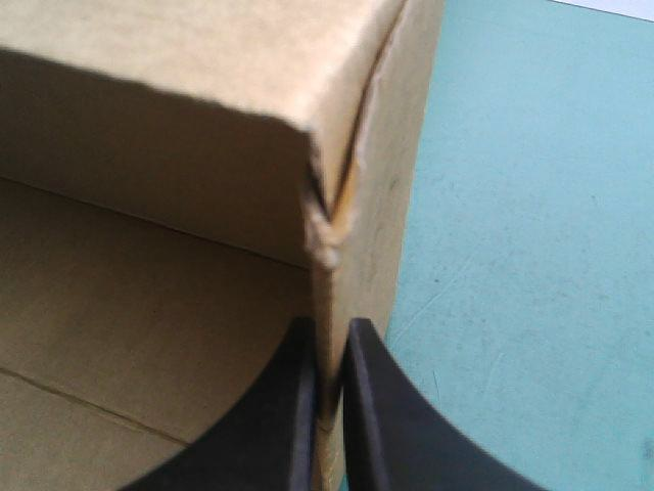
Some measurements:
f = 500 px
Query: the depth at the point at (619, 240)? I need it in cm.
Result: 29 cm
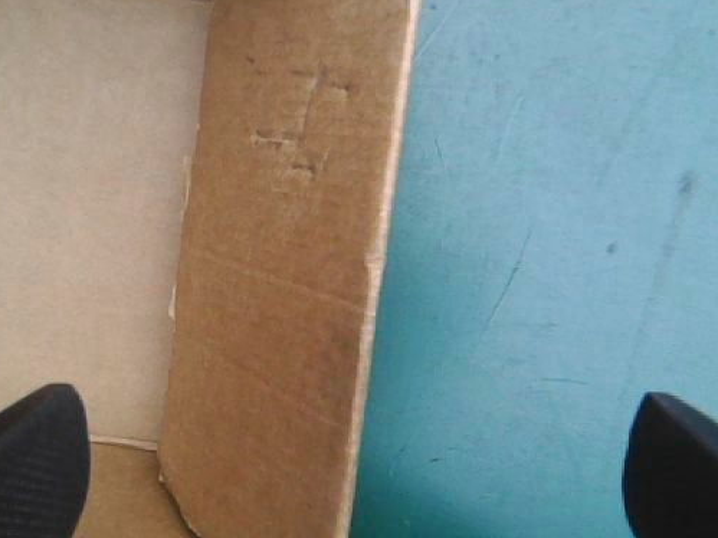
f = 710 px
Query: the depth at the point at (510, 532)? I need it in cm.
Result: 28 cm
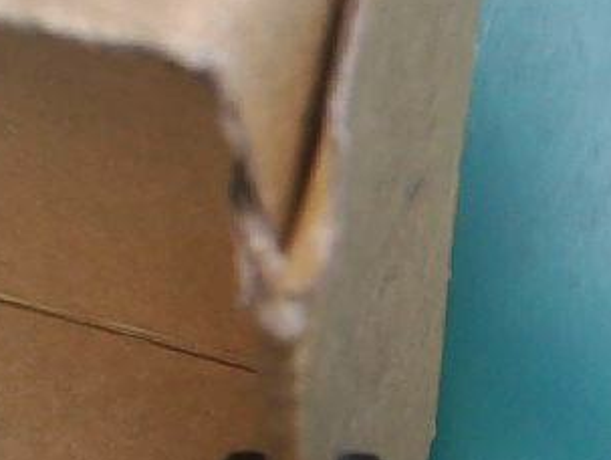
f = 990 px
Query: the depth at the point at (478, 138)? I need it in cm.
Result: 27 cm
